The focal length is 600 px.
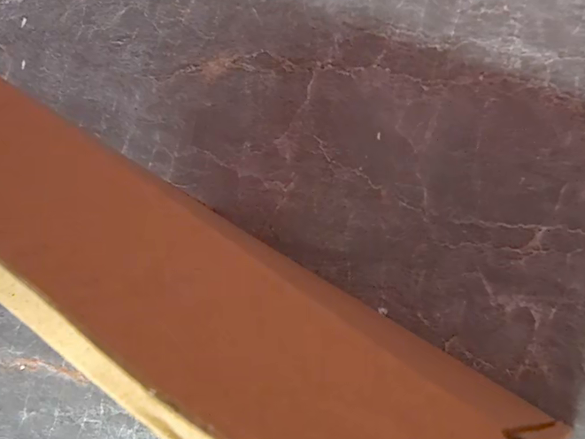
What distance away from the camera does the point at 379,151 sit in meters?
0.284

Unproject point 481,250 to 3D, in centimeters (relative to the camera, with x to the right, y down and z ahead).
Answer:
(8.2, 1.3, 24.8)

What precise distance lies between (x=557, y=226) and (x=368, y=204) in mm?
87

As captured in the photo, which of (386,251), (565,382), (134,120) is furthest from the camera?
(134,120)

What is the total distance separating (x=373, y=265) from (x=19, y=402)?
0.207m

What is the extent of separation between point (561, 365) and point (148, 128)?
0.248 m

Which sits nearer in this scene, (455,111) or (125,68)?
(455,111)

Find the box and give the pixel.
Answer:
(168, 301)

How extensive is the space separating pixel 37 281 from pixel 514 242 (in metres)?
0.181

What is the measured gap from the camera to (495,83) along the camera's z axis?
0.864 feet

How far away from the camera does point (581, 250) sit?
22.7 centimetres

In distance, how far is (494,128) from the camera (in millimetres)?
258

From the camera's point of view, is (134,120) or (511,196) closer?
(511,196)

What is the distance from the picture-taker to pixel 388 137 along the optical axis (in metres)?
0.283

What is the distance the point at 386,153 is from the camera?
0.281 metres

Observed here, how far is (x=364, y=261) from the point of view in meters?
0.273

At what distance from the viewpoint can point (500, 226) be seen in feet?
0.807

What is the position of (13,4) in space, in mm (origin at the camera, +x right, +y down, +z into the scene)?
(-174, -129, 437)
